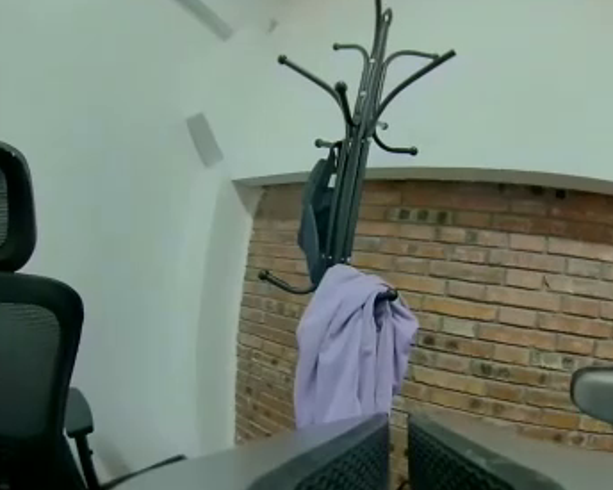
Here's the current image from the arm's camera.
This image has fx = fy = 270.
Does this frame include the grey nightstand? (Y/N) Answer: N
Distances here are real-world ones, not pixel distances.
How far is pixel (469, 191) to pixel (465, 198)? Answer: 2.7 cm
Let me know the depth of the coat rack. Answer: 52.8 cm
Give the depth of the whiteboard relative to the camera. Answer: I can't see the whiteboard here.
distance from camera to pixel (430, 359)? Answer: 71.1 cm
